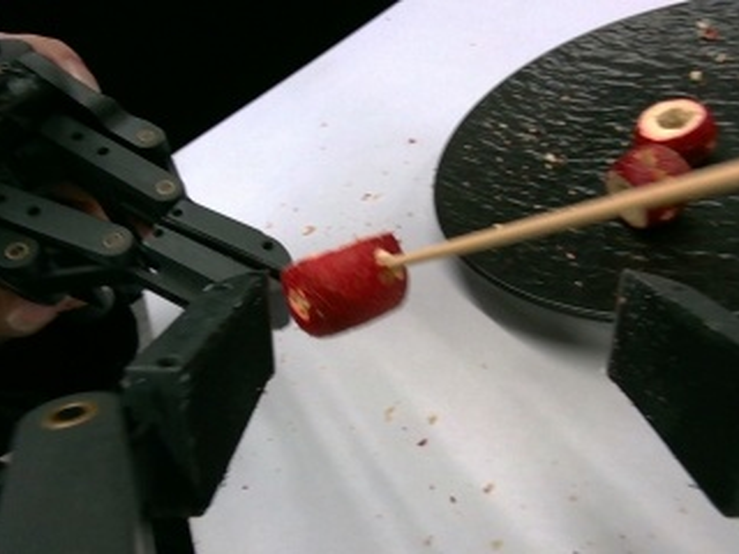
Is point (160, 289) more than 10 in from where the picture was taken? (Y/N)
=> N
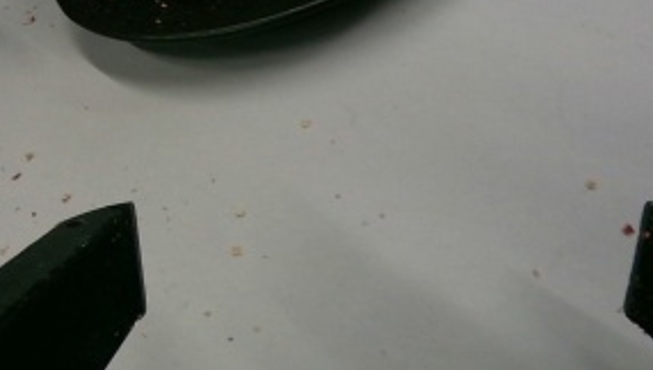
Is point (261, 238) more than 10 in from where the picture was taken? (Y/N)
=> N
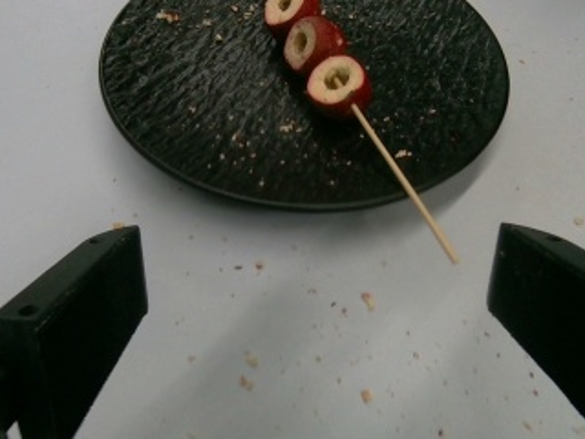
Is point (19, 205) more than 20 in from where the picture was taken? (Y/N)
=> N
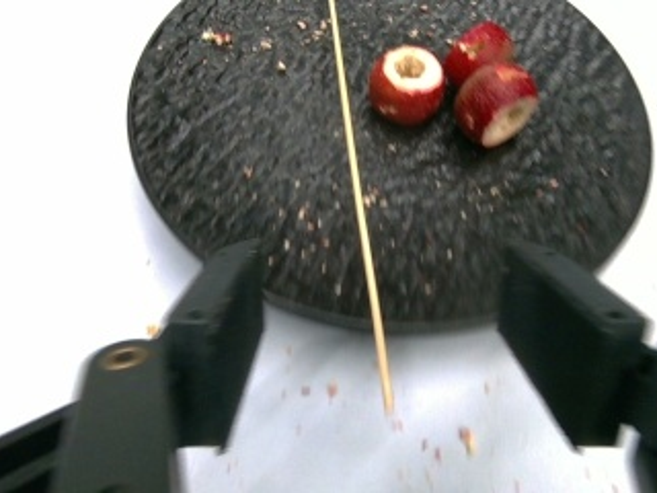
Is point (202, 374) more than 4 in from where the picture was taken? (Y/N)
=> N
